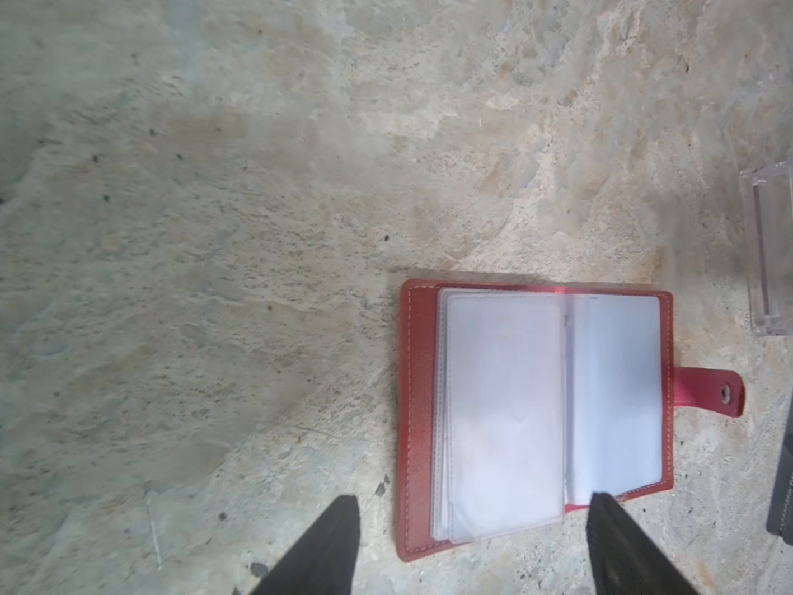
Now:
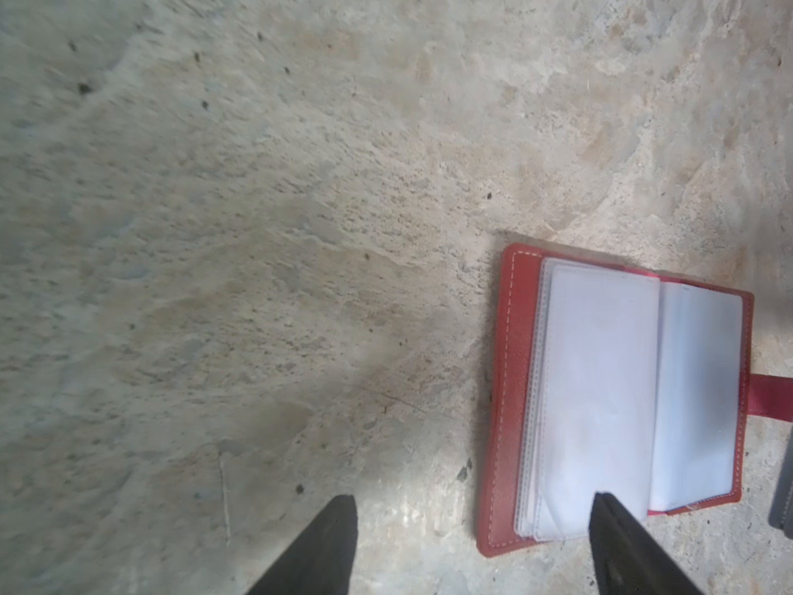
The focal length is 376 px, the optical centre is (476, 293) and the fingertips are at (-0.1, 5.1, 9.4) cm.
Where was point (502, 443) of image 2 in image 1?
[412, 459]
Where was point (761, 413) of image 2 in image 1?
[690, 404]
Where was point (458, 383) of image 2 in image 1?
[369, 409]
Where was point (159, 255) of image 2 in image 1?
[76, 331]
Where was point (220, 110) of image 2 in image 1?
[121, 200]
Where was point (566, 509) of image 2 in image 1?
[478, 512]
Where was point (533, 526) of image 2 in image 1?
[448, 531]
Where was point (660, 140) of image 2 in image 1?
[561, 161]
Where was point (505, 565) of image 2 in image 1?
[431, 566]
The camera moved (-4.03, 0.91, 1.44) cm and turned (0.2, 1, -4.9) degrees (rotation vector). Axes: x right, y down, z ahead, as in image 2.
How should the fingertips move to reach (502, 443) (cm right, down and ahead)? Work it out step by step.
Same point in image 1: (412, 459)
Lens distortion: small
Corrected for the turn = (412, 459) rotated by (-0.2, -1, 4.9) degrees = (391, 455)
Disparity in x = 391 − 502 = -111 px
Pixels from centre = 391 − 476 = -85 px
Depth = (focal length × move right − pixels from centre × move ahead) / disparity = (376 × (-4.03) − (-85) × 1.44) / (-111) = (-1515.28 − (-122.4)) / (-111) = -1392.88 / (-111) = 12.5 cm
Right of the camera ≈ 0.9 cm
Down from the camera ≈ 4.7 cm
From the fingertips = (right, down, depth) − fingertips = (0.9, 4.7, 12.5) − (-0.1, 5.1, 9.4) = (1.0, -0.4, 3.1) cm
Between the fingers? no
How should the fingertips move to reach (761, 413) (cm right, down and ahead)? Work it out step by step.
Same point in image 1: (690, 404)
Lens distortion: small
Corrected for the turn = (690, 404) rotated by (-0.2, -1, 4.9) degrees = (671, 422)
Disparity in x = 671 − 761 = -90 px
Pixels from centre = 671 − 476 = 195 px
Depth = (focal length × move right − pixels from centre × move ahead) / disparity = (376 × (-4.03) − 195 × 1.44) / (-90) = (-1515.28 − 280.8) / (-90) = -1796.08 / (-90) = 20.0 cm
Right of the camera ≈ 15.3 cm
Down from the camera ≈ 6.0 cm
From the fingertips = (right, down, depth) − fingertips = (15.3, 6.0, 20.0) − (-0.1, 5.1, 9.4) = (15.4, 0.9, 10.6) cm
Between the fingers? no
